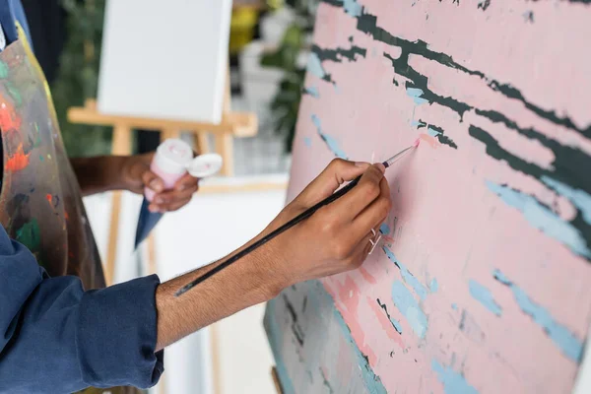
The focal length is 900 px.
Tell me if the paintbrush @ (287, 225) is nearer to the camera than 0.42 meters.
no

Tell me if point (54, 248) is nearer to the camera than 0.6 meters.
no

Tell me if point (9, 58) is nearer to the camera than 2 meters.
yes

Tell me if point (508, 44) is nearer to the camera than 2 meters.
yes

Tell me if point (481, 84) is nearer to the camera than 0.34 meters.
no

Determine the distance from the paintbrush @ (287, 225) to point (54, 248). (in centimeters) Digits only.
35.5

